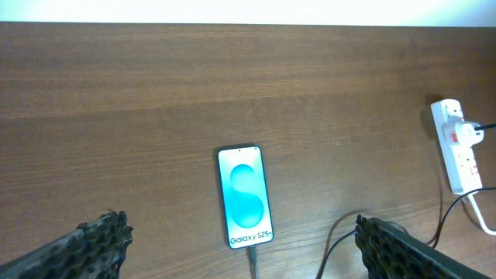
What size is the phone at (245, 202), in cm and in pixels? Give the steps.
Actual size ≈ 15.7 cm
Opposite edges: (239, 148), (251, 245)
Size in pixels = √((251 − 239)² + (245 − 148)²) = 98 px
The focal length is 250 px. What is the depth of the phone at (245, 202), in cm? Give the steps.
Distance = focal length × actual size ÷ size in pixels = 250 × 15.7 ÷ 98 = 40.1 cm
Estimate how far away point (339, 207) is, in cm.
46.2
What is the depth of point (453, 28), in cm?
64.1
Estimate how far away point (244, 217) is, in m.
0.404
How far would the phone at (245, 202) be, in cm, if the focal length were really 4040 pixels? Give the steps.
Distance = focal length × actual size ÷ size in pixels = 4040 × 15.7 ÷ 98 = 647.2 cm
